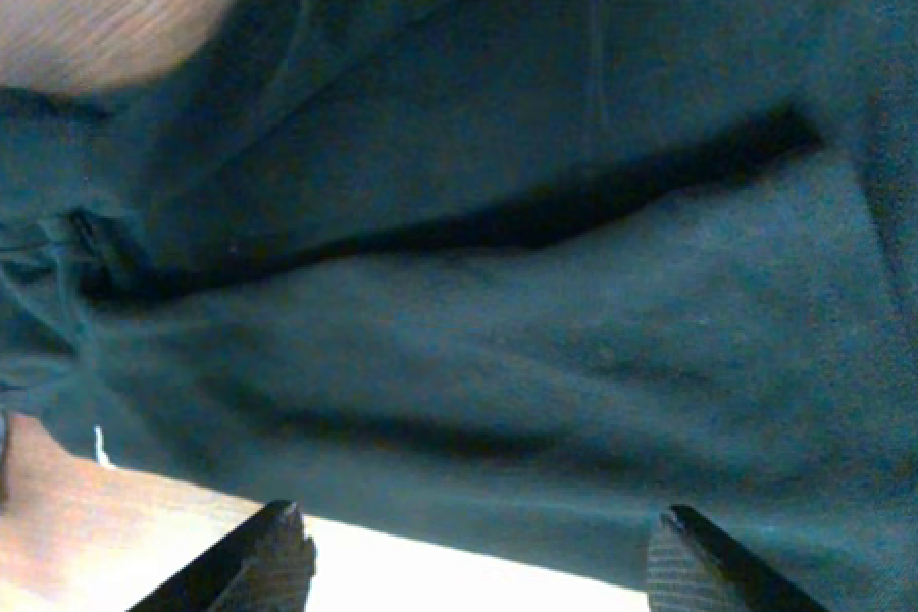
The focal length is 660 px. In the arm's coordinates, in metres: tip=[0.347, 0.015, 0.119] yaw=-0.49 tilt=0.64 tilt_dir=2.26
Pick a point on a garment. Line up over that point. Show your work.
Garment: at (490, 272)
Where the gripper would land: (715, 346)
Gap right in the picture ≈ -0.076 m
Gap up in the picture ≈ 0.015 m
Picture right, in the arm's axes = (cos(yaw), sin(yaw)) = (cos(-0.49), sin(-0.49)) = (0.882, -0.471)
Picture up, in the arm's axes = (-sin(yaw), cos(yaw)) = (0.471, 0.882)
Move = gap right · picture right + gap up · picture up = -0.076 · (0.882, -0.471) + 0.015 · (0.471, 0.882) = (-0.060, 0.049) m
Target = tip + move = (0.347, 0.015) + (-0.060, 0.049) = (0.287, 0.064) m
Distance to move = √((-0.060)² + 0.049²) = 0.077 m
Lined up before moving (within 0.02 m)? 0.077 ≥ 0.02, so no
